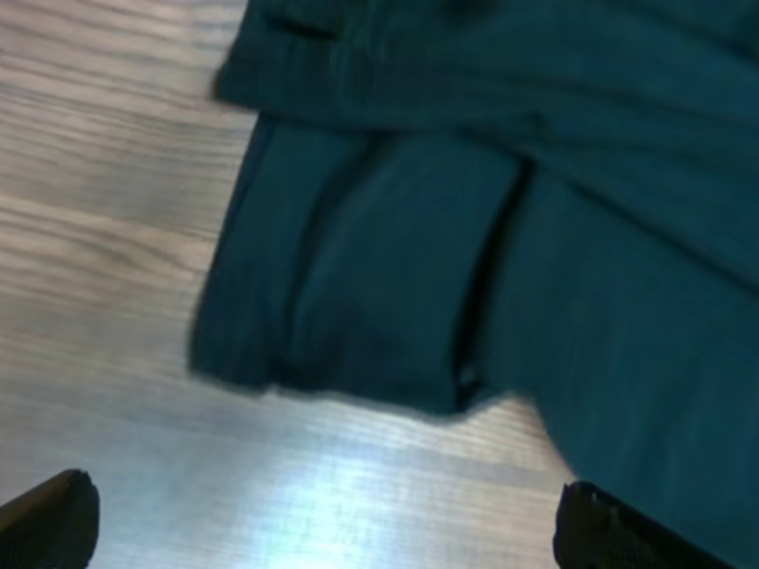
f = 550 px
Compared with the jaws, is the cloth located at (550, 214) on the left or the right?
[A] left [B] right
B
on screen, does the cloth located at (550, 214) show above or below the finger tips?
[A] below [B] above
B
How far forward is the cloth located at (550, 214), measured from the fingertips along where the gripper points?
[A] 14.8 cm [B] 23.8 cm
A
